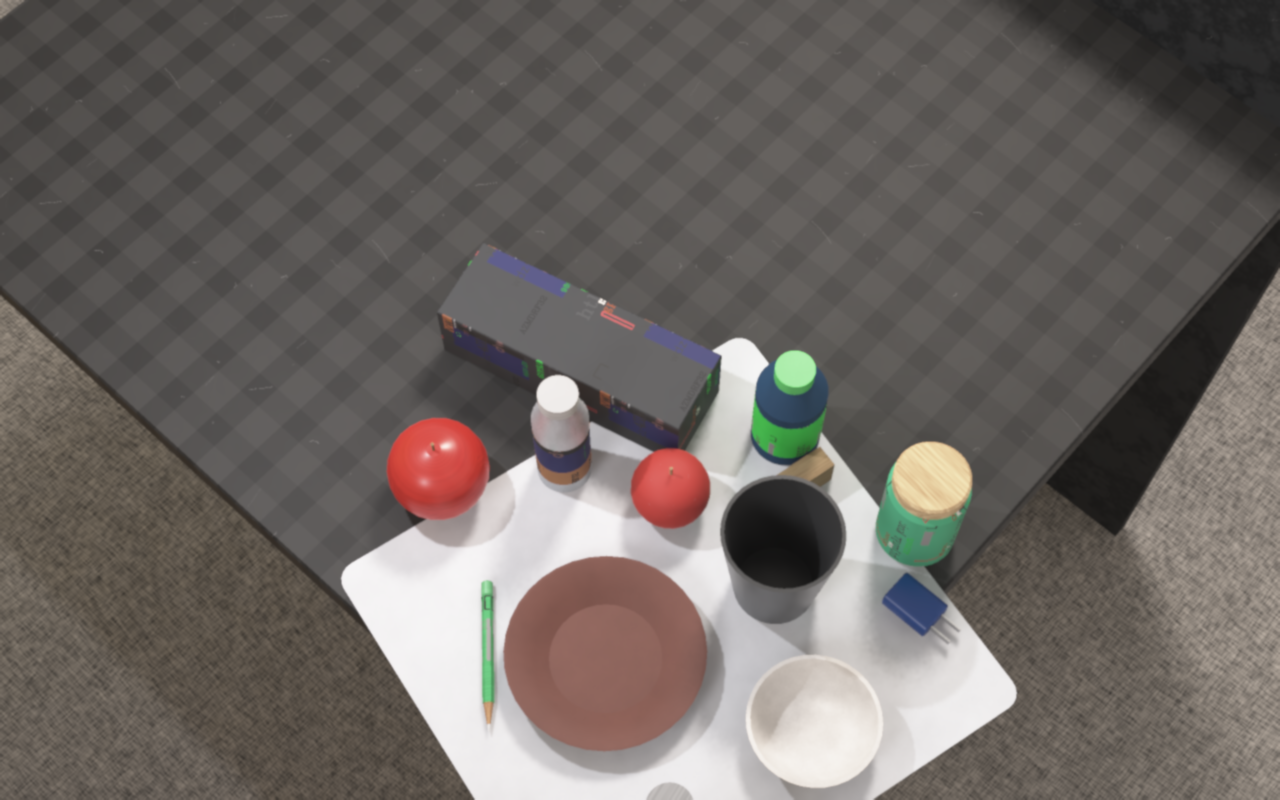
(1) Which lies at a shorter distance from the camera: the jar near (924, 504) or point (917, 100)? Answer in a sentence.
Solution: Of the jar near (924, 504) and point (917, 100), the camera is closer to the jar near (924, 504).
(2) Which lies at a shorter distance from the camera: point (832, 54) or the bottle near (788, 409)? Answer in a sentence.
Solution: Of point (832, 54) and the bottle near (788, 409), the camera is closer to the bottle near (788, 409).
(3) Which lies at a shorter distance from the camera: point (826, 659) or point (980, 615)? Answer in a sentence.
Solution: Of point (826, 659) and point (980, 615), the camera is closer to point (826, 659).
